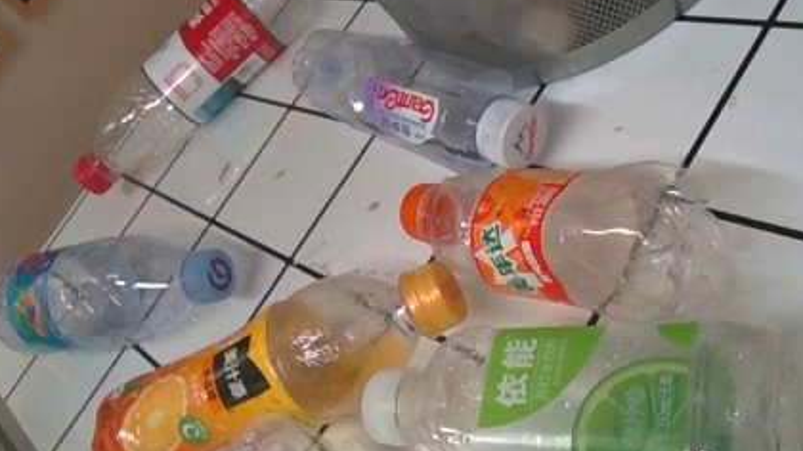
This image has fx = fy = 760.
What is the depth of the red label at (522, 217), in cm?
31.3
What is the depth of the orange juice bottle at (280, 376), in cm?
34.9
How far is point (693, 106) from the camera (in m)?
0.347
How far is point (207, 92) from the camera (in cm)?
56.6
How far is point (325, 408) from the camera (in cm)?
34.3
